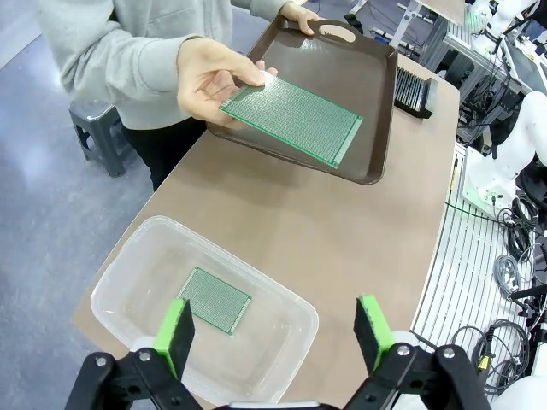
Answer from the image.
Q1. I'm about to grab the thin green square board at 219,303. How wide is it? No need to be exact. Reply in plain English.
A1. In reality, the thin green square board at 219,303 is 78 mm wide.

